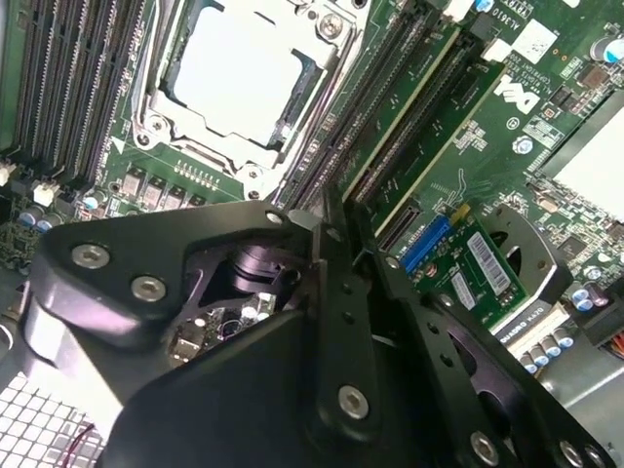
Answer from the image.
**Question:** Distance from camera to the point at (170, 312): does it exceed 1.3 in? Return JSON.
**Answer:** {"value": true}

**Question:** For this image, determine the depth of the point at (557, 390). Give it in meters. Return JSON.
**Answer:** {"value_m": 0.23}

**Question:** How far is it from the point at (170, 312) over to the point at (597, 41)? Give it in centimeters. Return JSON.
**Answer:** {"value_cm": 18}

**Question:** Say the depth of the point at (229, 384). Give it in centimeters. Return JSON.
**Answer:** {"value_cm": 6}

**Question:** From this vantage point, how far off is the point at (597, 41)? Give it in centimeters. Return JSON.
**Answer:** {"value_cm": 15}

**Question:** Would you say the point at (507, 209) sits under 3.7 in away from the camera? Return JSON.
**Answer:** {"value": false}

